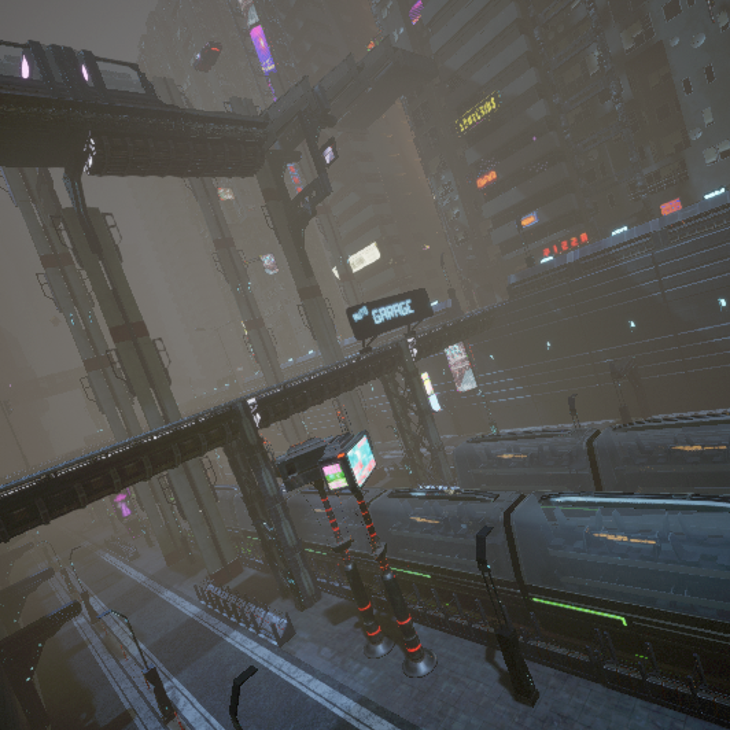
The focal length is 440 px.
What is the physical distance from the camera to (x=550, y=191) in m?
44.1

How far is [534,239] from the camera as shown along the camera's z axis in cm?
4647

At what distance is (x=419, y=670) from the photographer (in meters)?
16.3

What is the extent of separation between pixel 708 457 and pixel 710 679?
8.68 m

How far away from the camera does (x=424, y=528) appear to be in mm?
20241

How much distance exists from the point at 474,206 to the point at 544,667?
160 feet

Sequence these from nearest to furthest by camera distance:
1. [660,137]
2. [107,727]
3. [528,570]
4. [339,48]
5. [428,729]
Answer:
[428,729] → [528,570] → [107,727] → [660,137] → [339,48]

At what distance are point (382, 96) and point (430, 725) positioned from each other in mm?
56133

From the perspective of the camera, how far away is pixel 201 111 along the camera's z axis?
29.8 metres

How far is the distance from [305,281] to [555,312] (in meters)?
21.7

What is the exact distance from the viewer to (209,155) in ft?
101

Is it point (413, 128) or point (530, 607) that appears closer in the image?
point (530, 607)

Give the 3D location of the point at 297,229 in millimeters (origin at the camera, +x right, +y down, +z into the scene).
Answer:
(-5886, -11641, 38928)

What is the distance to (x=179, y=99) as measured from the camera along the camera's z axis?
47.5 meters

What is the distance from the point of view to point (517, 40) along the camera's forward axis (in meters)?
42.5

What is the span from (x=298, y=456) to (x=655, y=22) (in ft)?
152

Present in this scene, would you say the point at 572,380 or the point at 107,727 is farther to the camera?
the point at 572,380

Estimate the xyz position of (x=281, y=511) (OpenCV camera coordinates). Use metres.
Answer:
(-4.51, 8.02, 23.58)

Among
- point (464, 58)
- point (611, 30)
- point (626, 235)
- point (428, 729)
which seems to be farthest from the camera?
point (464, 58)

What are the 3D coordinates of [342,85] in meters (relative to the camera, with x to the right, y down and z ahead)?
(-1.97, -24.50, 40.11)

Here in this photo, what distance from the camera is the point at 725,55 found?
3534cm

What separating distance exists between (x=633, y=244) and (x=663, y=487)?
2073 cm

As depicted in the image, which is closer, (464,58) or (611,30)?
(611,30)
